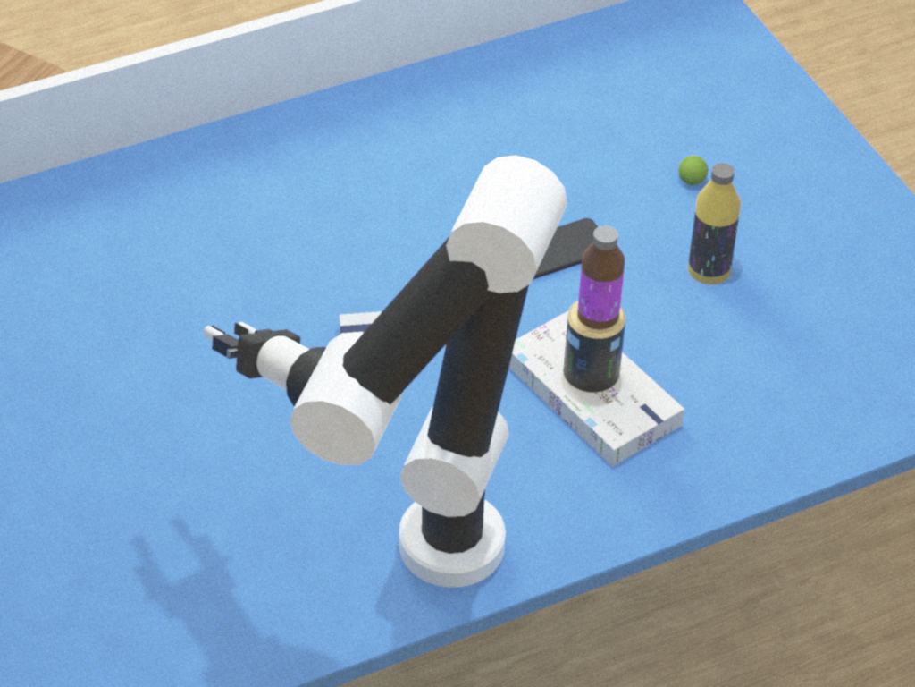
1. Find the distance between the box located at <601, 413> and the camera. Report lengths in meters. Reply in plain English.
The z-distance from the camera to the box located at <601, 413> is 3.04 m.
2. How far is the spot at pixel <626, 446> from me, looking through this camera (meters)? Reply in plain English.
In this image, the depth of the spot at pixel <626, 446> is roughly 3.02 m.
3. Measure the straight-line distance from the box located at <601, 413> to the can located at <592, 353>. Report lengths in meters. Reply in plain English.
The box located at <601, 413> and the can located at <592, 353> are 0.08 m apart.
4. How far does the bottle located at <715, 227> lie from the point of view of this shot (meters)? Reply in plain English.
The bottle located at <715, 227> sits 3.18 m from the camera.
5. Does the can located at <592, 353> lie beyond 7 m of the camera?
No.
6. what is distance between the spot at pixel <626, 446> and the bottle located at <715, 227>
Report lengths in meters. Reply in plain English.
The straight-line distance between the spot at pixel <626, 446> and the bottle located at <715, 227> is 0.35 m.
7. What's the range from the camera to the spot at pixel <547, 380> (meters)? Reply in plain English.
The spot at pixel <547, 380> is at a depth of 3.08 m.
